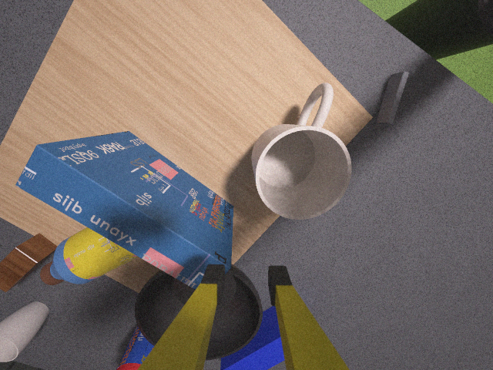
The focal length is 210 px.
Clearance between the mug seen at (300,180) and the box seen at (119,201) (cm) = 5.0
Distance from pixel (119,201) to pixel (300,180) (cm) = 20.9
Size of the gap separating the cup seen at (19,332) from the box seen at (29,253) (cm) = 4.5
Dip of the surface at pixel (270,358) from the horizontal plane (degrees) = 0
